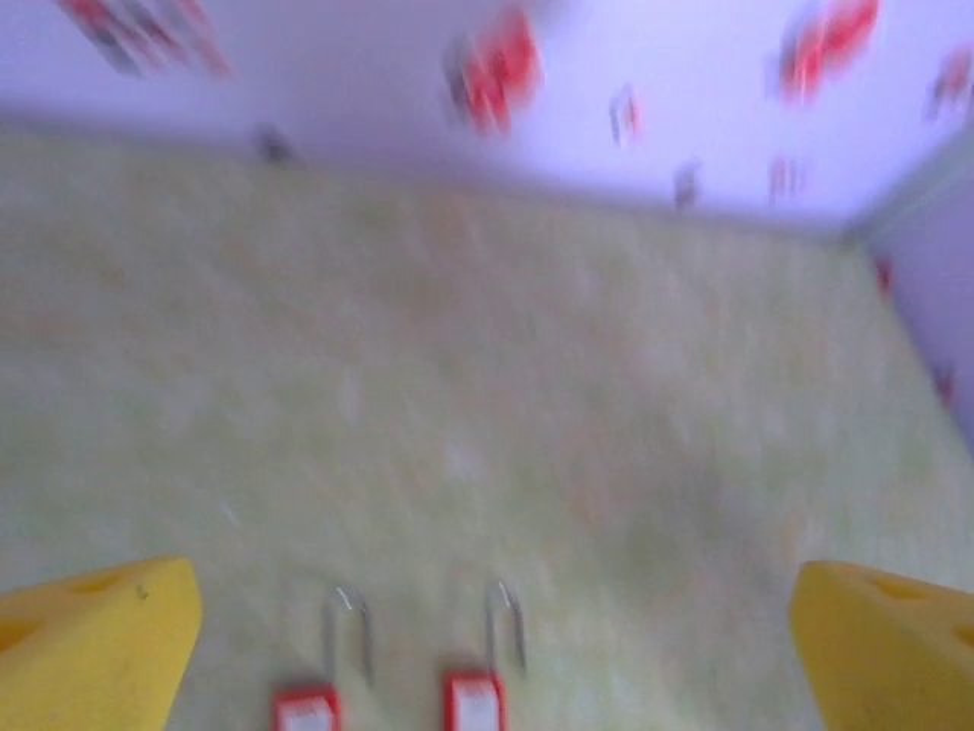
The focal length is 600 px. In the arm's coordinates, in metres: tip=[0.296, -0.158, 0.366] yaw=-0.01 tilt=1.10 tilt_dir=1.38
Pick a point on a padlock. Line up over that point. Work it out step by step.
Padlock: pixel (472, 692)
Going straight down, the gripper lands at: (316, 686)
Gap right in the picture ≈ 0.100 m
Gap up in the picture ≈ 0.000 m
Picture right, in the arm's axes = (cos(yaw), sin(yaw)) = (cos(-0.01), sin(-0.01)) = (1.000, -0.010)
Picture up, in the arm's axes = (-sin(yaw), cos(yaw)) = (0.010, 1.000)
Move = gap right × picture right + gap up × picture up = 0.100 × (1.000, -0.010) + 0.000 × (0.010, 1.000) = (0.100, -0.001) m
Target = tip + move = (0.296, -0.158) + (0.100, -0.001) = (0.396, -0.159) m
Distance to move = √(0.100² + (-0.001)²) = 0.100 m
Lined up before the move (within 0.02 m)? 0.100 ≥ 0.02, so no
